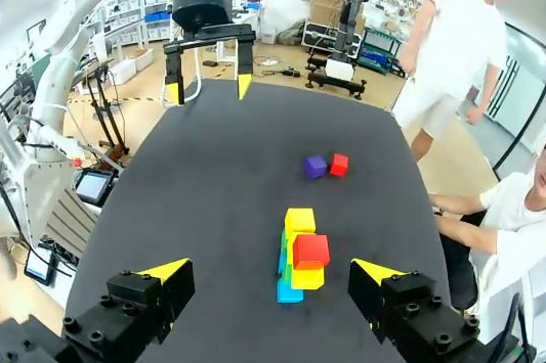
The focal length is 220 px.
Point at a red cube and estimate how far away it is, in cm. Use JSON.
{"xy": [309, 245], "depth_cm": 20.4}
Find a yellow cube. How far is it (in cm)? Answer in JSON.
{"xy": [303, 278], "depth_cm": 21.3}
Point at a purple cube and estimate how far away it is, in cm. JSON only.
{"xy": [315, 164], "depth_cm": 39.8}
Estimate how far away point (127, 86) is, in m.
1.97
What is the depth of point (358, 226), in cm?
35.6
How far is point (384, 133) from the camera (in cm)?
54.5
